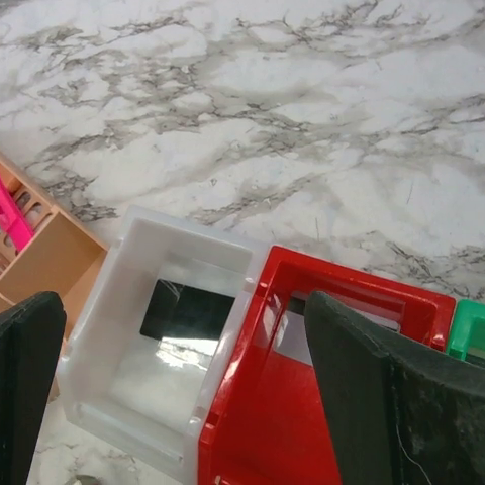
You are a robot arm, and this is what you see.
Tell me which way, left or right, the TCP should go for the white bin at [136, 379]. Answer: Left
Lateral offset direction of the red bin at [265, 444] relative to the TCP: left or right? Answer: Right
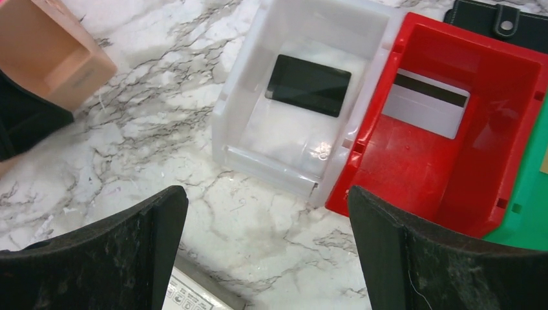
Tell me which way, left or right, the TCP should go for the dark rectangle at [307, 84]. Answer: Right
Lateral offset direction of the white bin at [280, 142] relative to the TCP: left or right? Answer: Right
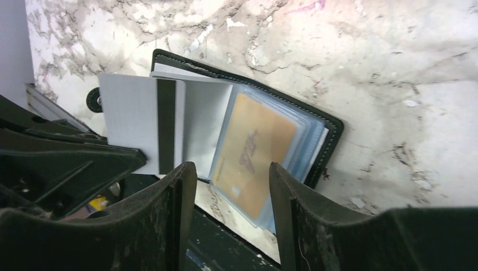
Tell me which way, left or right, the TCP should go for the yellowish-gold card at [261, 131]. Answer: Right
